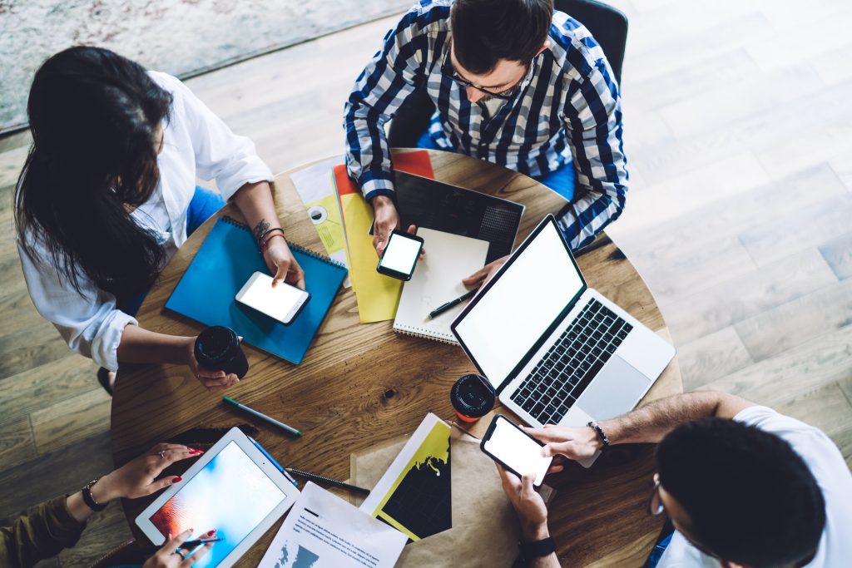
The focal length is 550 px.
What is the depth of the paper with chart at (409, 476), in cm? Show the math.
Edge pixels: (450, 426), (381, 521)
Real span: about 25.6 cm
Apparent span = sqrt((450 - 381)^2 + (521 - 426)^2) = 117 px
Distance from the camera = focal length * real span / apparent span = 550 * 25.6 / 117 = 120.3 cm
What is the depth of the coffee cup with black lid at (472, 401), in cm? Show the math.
Edge pixels: (472, 373), (472, 423)
Real span: about 11.1 cm
Apparent span = 423 - 373 = 50 px
Distance from the camera = focal length * real span / apparent span = 550 * 11.1 / 50 = 122.1 cm
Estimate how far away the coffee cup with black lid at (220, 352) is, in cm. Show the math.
Edge pixels: (193, 354), (245, 354)
Real span: about 11.2 cm
Apparent span = 245 - 193 = 52 px
Distance from the camera = focal length * real span / apparent span = 550 * 11.2 / 52 = 118.5 cm
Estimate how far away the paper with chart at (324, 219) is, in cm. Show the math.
Edge pixels: (337, 156), (346, 266)
Real span: about 30.0 cm
Apparent span = sqrt((346 - 337)^2 + (266 - 156)^2) = 110 px
Distance from the camera = focal length * real span / apparent span = 550 * 30.0 / 110 = 150.0 cm
